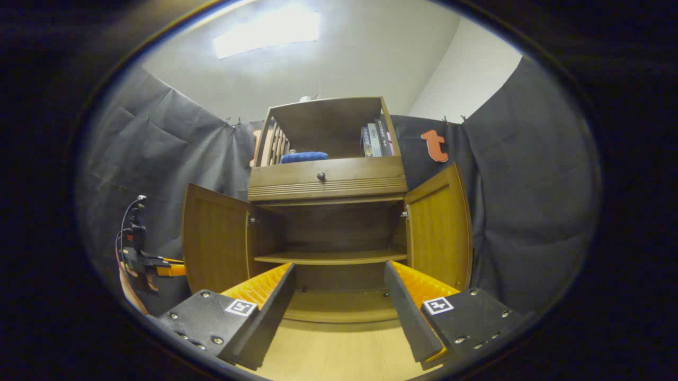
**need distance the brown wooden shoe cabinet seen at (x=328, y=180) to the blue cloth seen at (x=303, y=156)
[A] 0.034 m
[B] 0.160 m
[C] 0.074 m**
B

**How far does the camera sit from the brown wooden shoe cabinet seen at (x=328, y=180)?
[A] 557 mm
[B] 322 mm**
A

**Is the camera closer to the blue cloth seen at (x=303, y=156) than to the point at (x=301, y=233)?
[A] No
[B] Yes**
B

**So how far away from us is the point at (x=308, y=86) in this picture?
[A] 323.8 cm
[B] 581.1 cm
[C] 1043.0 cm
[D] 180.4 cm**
D

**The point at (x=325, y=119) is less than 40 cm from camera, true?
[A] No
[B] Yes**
A

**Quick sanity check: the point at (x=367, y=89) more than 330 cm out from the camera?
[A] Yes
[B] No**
B

